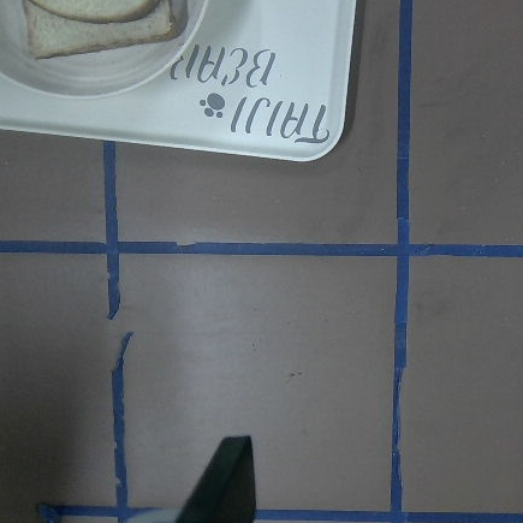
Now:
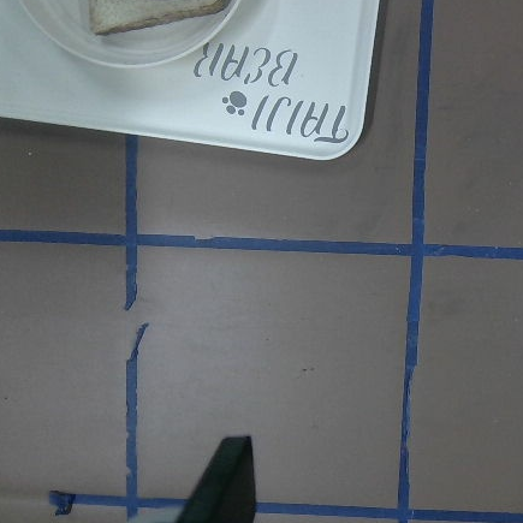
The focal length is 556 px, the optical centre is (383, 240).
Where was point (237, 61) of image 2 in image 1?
[214, 63]
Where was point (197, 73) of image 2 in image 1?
[173, 76]
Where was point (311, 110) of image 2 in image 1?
[291, 110]
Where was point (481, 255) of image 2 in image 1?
[468, 253]
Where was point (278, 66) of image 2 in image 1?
[255, 66]
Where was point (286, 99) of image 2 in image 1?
[265, 99]
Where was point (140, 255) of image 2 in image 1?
[121, 263]
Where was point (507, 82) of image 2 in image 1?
[490, 76]
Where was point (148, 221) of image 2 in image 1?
[129, 228]
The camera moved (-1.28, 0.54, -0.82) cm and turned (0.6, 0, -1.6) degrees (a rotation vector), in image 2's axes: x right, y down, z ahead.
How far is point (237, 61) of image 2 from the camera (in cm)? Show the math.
Match in image 1: (214, 63)
Lens distortion: small
With the camera's turn undone = (214, 63) rotated by (-0.6, 0, 1.6) degrees = (219, 65)
Disparity in x = 219 - 237 = -18 px
Pixels from centre = 219 - 383 = -164 px
Depth = (focal length * move right - pixels from centre * move ahead) / disparity = (556 * (-1.28) - (-164) * (-0.82)) / (-18) = (-711.68 - 134.48) / (-18) = -846.16 / (-18) = 47.0 cm
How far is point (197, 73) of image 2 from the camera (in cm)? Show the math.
Match in image 1: (173, 76)
Lens distortion: small
With the camera's turn undone = (173, 76) rotated by (-0.6, 0, 1.6) degrees = (178, 77)
Disparity in x = 178 - 197 = -19 px
Pixels from centre = 178 - 383 = -205 px
Depth = (focal length * move right - pixels from centre * move ahead) / disparity = (556 * (-1.28) - (-205) * (-0.82)) / (-19) = (-711.68 - 168.1) / (-19) = -879.78 / (-19) = 46.3 cm
